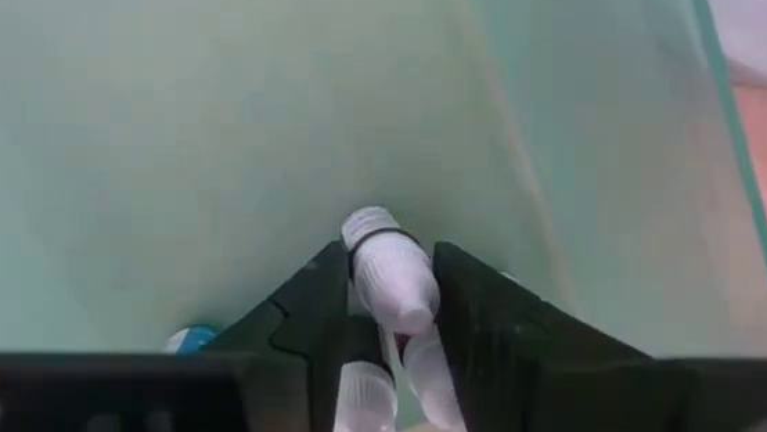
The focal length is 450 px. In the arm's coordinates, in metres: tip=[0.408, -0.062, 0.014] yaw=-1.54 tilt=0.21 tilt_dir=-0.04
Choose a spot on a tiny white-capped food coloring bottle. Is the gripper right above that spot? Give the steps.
Tiny white-capped food coloring bottle: pixel (386, 272)
Where the gripper would land: (397, 273)
Error right in the picture ≈ -0.004 m
Error up in the picture ≈ 0.006 m
Picture right, in the arm's axes = (cos(yaw), sin(yaw)) = (cos(-1.54), sin(-1.54)) = (0.031, -1.000)
Picture up, in the arm's axes = (-sin(yaw), cos(yaw)) = (1.000, 0.031)
Move = error right * picture right + error up * picture up = -0.004 * (0.031, -1.000) + 0.006 * (1.000, 0.031) = (0.006, 0.004) m
New position = tip + move = (0.408, -0.062) + (0.006, 0.004) = (0.414, -0.058) m
Length of the move = sqrt(0.006^2 + 0.004^2) = 0.007 m
Lined up (within 0.02 m)? 0.007 < 0.02, so yes
